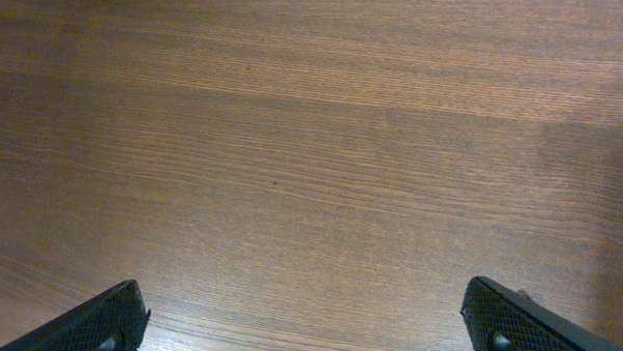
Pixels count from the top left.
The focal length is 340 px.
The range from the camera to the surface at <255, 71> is 369 mm.
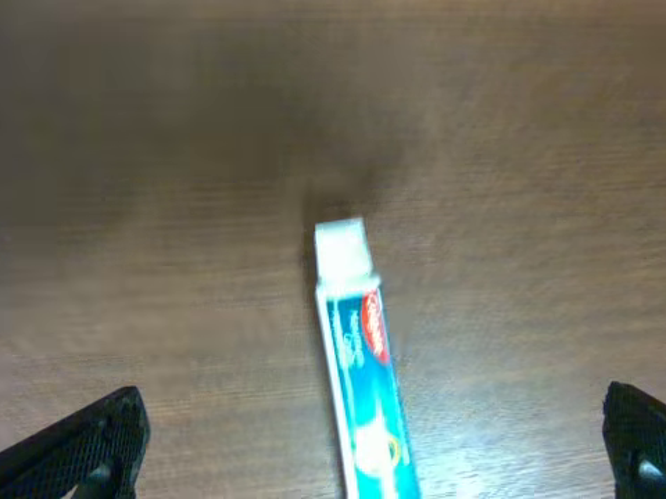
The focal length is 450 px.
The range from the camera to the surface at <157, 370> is 158 mm.
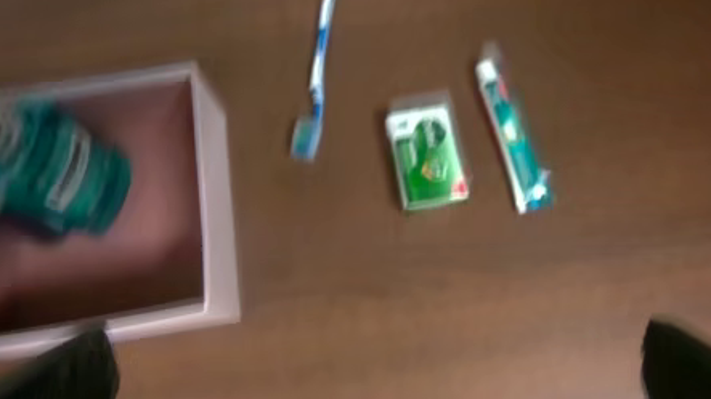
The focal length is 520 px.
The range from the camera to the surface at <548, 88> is 491 mm.
